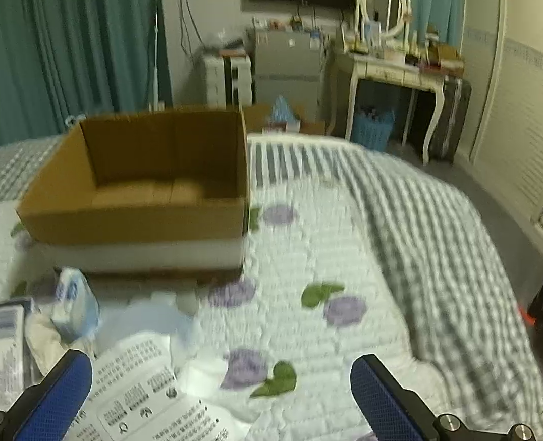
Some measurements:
Query: Next, the distance between pixel (389, 84) and the crumpled white plastic bag at (148, 409). Round it.
Result: 2.5 m
Query: Distance between pixel (434, 71) and the open cardboard box at (143, 223) please
Round it.
Result: 2.2 m
Query: The crumpled white plastic bag at (148, 409) vs the open cardboard box at (143, 223): is the first one farther from the camera? True or false?
Result: false
Query: Looking at this photo, is pixel (367, 322) or pixel (315, 240) farther from where the picture was taken?
Result: pixel (315, 240)
